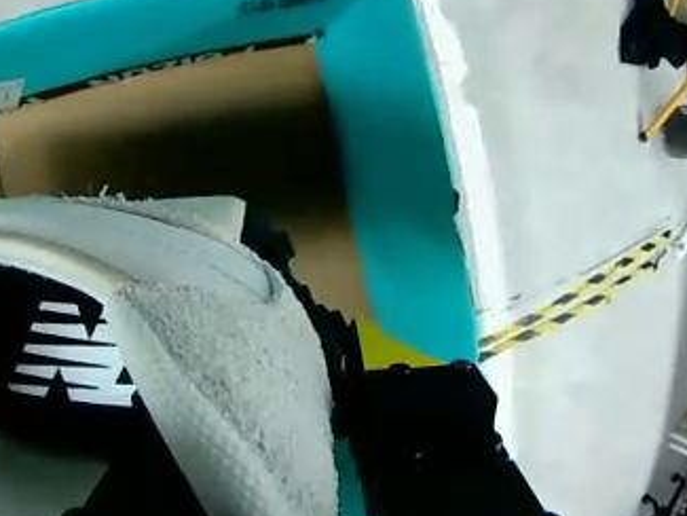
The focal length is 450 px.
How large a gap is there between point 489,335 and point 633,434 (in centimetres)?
133.9

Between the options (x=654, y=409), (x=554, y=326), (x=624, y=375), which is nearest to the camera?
(x=554, y=326)

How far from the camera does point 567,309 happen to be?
145.9 cm

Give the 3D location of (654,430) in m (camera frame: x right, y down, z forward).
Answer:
(1.698, 1.062, 1.916)

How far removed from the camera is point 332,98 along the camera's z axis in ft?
0.944

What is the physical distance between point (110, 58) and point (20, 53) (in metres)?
0.060

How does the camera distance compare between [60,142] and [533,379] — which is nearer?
[60,142]

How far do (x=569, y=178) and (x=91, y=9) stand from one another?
1.491 metres

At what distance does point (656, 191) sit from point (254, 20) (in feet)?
6.163

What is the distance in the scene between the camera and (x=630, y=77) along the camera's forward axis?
1360mm

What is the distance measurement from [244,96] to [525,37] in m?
1.247

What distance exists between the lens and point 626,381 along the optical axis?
5.561ft

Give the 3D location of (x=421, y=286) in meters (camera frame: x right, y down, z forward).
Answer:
(0.042, 0.016, 0.240)

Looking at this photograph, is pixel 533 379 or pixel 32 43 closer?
pixel 32 43

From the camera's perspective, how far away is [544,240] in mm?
1360

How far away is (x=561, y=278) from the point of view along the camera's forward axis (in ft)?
4.648

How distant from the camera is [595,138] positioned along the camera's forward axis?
135.0 cm

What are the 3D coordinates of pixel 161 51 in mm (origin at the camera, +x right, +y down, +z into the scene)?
(-102, -111, 214)

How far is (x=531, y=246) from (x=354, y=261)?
1173mm

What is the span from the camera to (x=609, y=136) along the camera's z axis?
137.3 centimetres

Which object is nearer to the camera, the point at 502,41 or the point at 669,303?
the point at 502,41

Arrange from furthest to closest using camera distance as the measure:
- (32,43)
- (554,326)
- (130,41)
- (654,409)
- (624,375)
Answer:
(654,409) > (624,375) > (554,326) > (130,41) > (32,43)

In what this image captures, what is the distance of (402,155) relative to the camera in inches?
8.38
